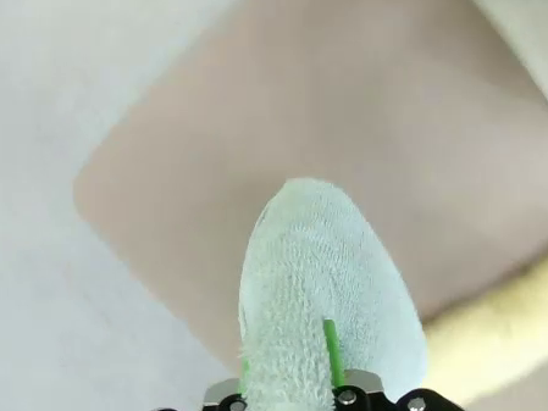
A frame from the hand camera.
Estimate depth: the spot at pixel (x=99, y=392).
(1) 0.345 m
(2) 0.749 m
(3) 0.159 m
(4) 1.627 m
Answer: (4)
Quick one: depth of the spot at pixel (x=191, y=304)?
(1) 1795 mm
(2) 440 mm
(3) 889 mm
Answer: (2)
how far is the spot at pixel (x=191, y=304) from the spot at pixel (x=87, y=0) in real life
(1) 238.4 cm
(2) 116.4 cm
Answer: (2)
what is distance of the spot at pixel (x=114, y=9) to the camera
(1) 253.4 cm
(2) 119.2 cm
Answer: (2)
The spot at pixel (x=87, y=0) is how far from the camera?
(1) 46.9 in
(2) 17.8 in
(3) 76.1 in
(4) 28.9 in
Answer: (1)
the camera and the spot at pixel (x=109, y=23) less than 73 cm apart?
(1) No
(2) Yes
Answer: (1)
